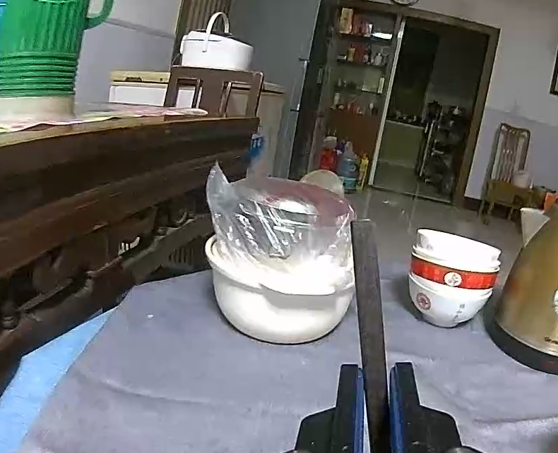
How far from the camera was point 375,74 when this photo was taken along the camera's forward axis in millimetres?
4478

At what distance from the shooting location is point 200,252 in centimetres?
79.9

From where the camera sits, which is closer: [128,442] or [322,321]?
[128,442]

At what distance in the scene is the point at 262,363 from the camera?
42.0cm

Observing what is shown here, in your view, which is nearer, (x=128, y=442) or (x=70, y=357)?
(x=128, y=442)

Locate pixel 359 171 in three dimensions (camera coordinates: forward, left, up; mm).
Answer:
(4421, -817, 571)

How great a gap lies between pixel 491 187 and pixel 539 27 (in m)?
1.922

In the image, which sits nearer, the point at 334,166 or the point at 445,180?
the point at 334,166

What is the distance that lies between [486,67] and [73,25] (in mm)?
4546

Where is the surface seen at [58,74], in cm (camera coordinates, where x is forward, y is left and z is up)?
(48.5, 29.1, 19.6)

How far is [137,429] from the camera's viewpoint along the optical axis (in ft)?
1.011

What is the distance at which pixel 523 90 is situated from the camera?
3.974 m

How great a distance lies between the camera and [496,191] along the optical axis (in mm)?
4128

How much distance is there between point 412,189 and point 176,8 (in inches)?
130.47

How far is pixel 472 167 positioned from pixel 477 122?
50.5cm

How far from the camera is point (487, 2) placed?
3833 millimetres

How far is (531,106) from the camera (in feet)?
13.084

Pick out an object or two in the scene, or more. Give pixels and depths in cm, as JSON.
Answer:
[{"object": "dark chopstick", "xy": [370, 289], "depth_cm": 11.0}]
